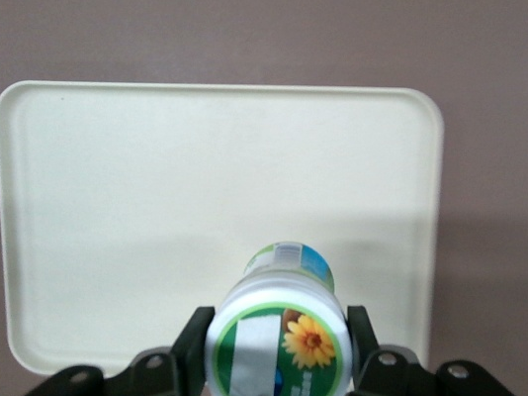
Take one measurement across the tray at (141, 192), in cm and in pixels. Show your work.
Actual size ≈ 39.5 cm
Edge pixels: (2, 227), (434, 233)
Size in pixels = √((434 - 2)² + (233 - 227)²) = 432 px
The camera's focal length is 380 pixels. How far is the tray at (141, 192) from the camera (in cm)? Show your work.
Distance = focal length × actual size / size in pixels = 380 × 39.5 / 432 = 34.7 cm
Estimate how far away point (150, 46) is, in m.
0.329
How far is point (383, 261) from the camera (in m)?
0.340
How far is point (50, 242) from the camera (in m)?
0.352
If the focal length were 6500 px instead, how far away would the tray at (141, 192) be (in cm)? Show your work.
Distance = focal length × actual size / size in pixels = 6500 × 39.5 / 432 = 594.3 cm
